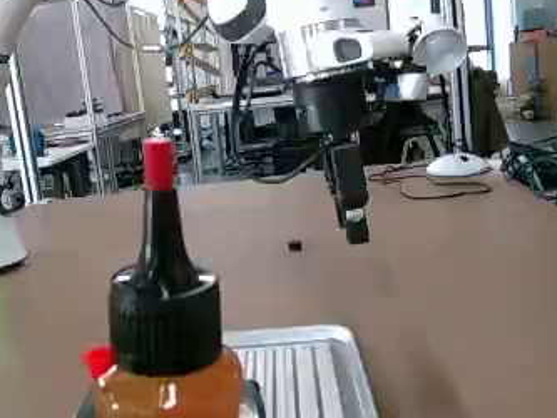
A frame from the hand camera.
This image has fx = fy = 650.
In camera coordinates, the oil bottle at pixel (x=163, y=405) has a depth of 11.4 centimeters.
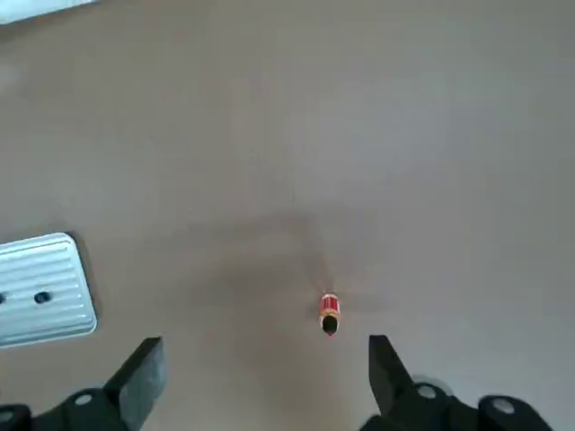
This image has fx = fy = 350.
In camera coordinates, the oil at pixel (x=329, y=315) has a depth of 52.0 centimeters.
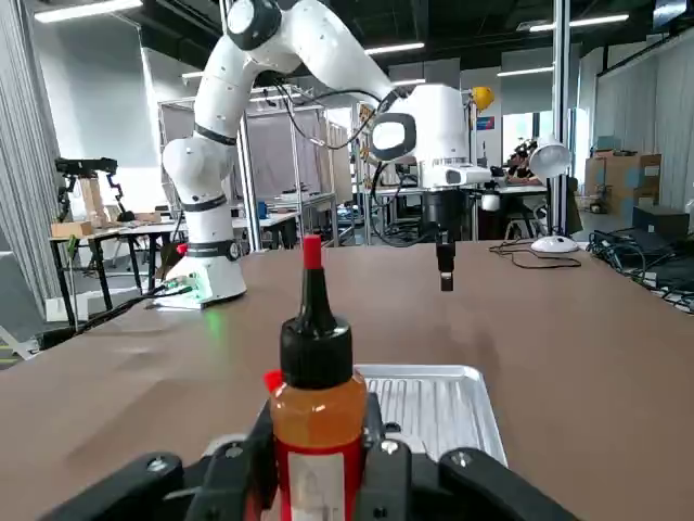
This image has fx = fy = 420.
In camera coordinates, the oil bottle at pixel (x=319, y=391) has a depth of 11.6 centimeters.
